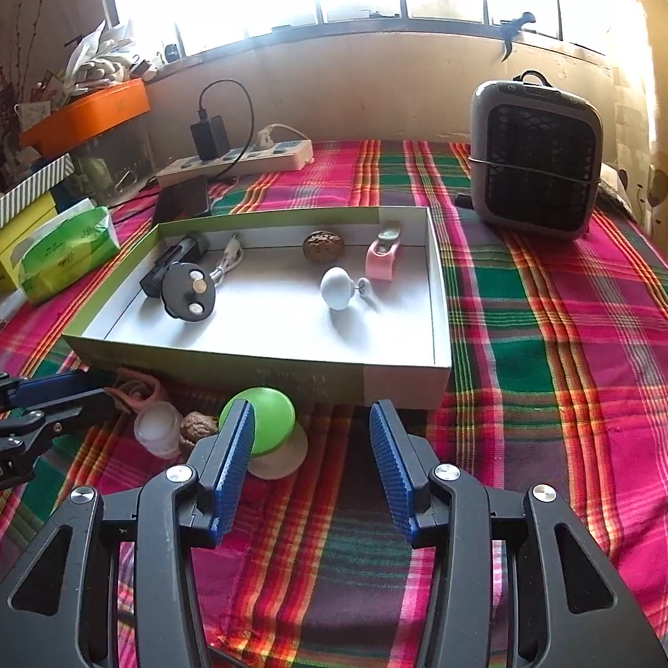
Ranked by vertical place in the image, with rank 1 nearest the top edge, which of the pink clip or the green-capped knob near (265, 433) has the higher-numbered rank?
Options: the pink clip | the green-capped knob
the green-capped knob

After mirroring the image left-to-right, would the walnut sit to the right or left of the black-and-white disc gadget?
Options: left | right
left

Numbering the items starting from the image's left edge, which gets number 1, the pink clip or the green-capped knob near (265, 433)?
Options: the pink clip | the green-capped knob
the green-capped knob

If the black-and-white disc gadget is the target, which direction of camera turn would worsen the aim, right or left?
Options: right | left
right

If the box drawn around the pink clip is expanded until it covers the green-capped knob near (265, 433) too, which vertical edge of the box stays where it was, the right or left one?
Options: left | right
right

